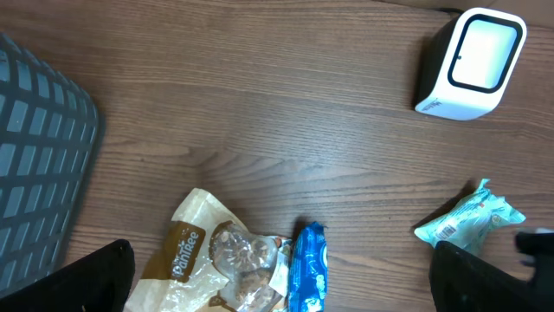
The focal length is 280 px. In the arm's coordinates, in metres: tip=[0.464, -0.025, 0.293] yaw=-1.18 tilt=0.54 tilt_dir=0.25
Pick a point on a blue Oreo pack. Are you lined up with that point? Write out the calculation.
Blue Oreo pack: at (308, 267)
Going straight down, the gripper lands at: (259, 197)
Error right in the picture ≈ 0.061 m
Error up in the picture ≈ -0.083 m
Picture right, in the arm's axes = (cos(yaw), sin(yaw)) = (cos(-1.18), sin(-1.18)) = (0.381, -0.925)
Picture up, in the arm's axes = (-sin(yaw), cos(yaw)) = (0.925, 0.381)
Move = error right · picture right + error up · picture up = 0.061 · (0.381, -0.925) + (-0.083) · (0.925, 0.381) = (-0.054, -0.088) m
New position = tip + move = (0.464, -0.025) + (-0.054, -0.088) = (0.410, -0.113) m
Distance to move = √((-0.054)² + (-0.088)²) = 0.103 m
Lined up (within 0.02 m)? 0.103 ≥ 0.02, so no
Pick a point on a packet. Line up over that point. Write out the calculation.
Packet: at (481, 213)
Going straight down, the gripper lands at: (259, 197)
Error right in the picture ≈ 0.301 m
Error up in the picture ≈ -0.019 m
Picture right, in the arm's axes = (cos(yaw), sin(yaw)) = (cos(-1.18), sin(-1.18)) = (0.381, -0.925)
Picture up, in the arm's axes = (-sin(yaw), cos(yaw)) = (0.925, 0.381)
Move = error right · picture right + error up · picture up = 0.301 · (0.381, -0.925) + (-0.019) · (0.925, 0.381) = (0.097, -0.286) m
New position = tip + move = (0.464, -0.025) + (0.097, -0.286) = (0.561, -0.311) m
Distance to move = √(0.097² + (-0.286)²) = 0.302 m
Lined up before the move (within 0.02 m)? 0.302 ≥ 0.02, so no
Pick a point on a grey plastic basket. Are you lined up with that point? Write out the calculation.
Grey plastic basket: at (50, 120)
Going straight down, the gripper lands at: (259, 197)
Error right in the picture ≈ -0.205 m
Error up in the picture ≈ 0.080 m
Picture right, in the arm's axes = (cos(yaw), sin(yaw)) = (cos(-1.18), sin(-1.18)) = (0.381, -0.925)
Picture up, in the arm's axes = (-sin(yaw), cos(yaw)) = (0.925, 0.381)
Move = error right · picture right + error up · picture up = -0.205 · (0.381, -0.925) + 0.080 · (0.925, 0.381) = (-0.004, 0.220) m
New position = tip + move = (0.464, -0.025) + (-0.004, 0.220) = (0.460, 0.195) m
Distance to move = √((-0.004)² + 0.220²) = 0.220 m
Lined up (within 0.02 m)? 0.220 ≥ 0.02, so no
